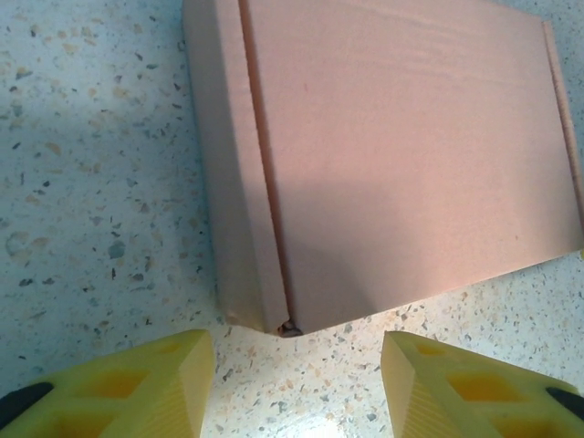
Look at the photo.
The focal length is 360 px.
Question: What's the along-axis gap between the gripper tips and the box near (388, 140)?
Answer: 3.1 centimetres

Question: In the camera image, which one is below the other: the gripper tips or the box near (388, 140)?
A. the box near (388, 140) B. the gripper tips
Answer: B.

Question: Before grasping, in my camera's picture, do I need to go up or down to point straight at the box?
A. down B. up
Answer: B.

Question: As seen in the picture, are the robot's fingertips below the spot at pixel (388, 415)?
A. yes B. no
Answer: B.

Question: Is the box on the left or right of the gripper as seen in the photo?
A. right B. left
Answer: A.

